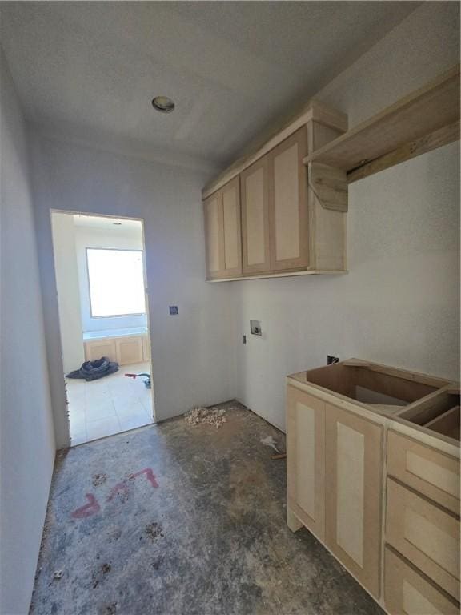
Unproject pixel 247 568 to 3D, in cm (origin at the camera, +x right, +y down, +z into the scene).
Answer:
(9, 132, 129)

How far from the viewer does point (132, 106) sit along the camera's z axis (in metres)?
1.87

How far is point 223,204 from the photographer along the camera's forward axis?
2436 mm

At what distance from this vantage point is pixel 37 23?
1.26 metres

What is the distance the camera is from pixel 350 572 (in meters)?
1.15

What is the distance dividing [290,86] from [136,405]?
343cm

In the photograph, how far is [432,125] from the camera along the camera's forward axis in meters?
1.20

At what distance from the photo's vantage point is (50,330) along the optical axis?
223 centimetres

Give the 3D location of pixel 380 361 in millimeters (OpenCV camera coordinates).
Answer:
(914, 329, 1555)

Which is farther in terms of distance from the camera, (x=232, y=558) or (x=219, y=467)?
(x=219, y=467)

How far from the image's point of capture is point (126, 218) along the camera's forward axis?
2486 millimetres

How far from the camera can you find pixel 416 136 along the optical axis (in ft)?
4.23

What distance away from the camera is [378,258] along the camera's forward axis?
1518 millimetres

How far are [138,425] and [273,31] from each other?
10.6ft

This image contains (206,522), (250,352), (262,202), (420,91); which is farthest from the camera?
(250,352)

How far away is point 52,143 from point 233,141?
154cm

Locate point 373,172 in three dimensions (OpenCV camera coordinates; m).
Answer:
(0.84, -0.80, 1.51)

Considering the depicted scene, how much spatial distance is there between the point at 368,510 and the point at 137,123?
9.32 ft

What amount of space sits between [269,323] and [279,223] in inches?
40.7

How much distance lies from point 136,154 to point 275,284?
1832 mm

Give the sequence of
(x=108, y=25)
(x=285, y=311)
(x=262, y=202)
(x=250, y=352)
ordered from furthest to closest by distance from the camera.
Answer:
(x=250, y=352)
(x=285, y=311)
(x=262, y=202)
(x=108, y=25)

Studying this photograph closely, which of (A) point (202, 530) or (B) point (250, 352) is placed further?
(B) point (250, 352)

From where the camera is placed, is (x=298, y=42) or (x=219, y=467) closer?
(x=298, y=42)
